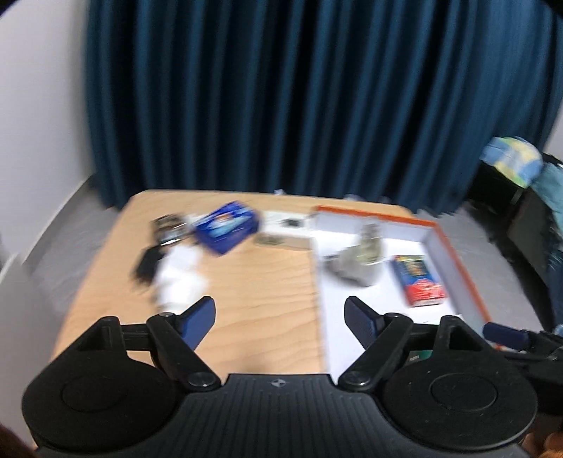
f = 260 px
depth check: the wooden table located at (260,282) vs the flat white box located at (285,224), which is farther The flat white box sits farther back.
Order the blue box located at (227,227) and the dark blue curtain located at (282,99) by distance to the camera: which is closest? It looks like the blue box is nearer.
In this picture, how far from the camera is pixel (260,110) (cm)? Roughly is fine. I'd estimate 84cm.
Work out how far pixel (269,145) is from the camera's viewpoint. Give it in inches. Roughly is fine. 36in.
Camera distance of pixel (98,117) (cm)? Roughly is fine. About 67cm.
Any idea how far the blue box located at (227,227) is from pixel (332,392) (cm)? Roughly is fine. That's roughly 30cm.
